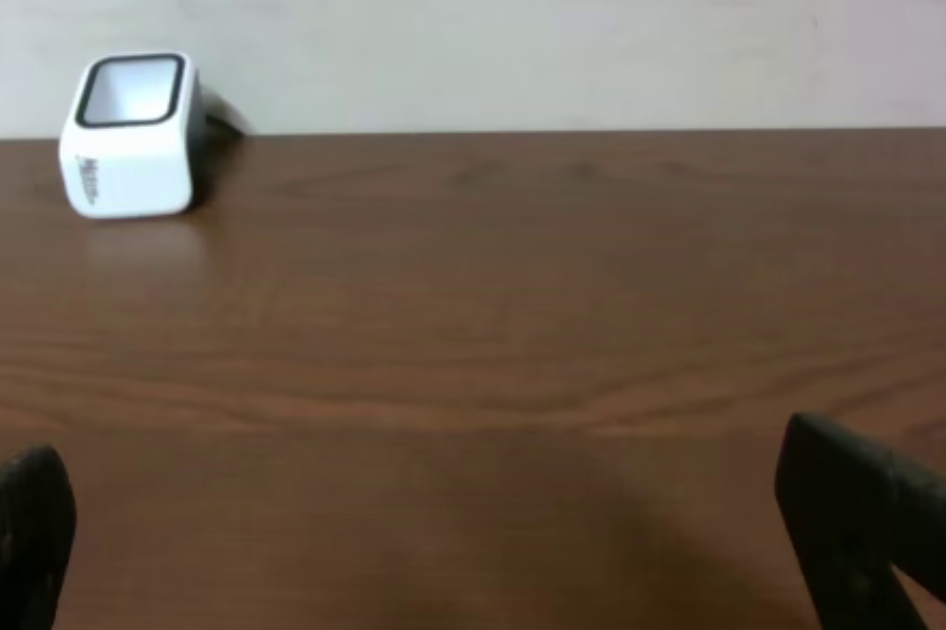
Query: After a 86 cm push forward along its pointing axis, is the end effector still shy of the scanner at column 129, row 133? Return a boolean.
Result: False
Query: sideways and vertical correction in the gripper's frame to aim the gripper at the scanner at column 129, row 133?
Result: Move the gripper 18.4 cm left and 5.4 cm down.
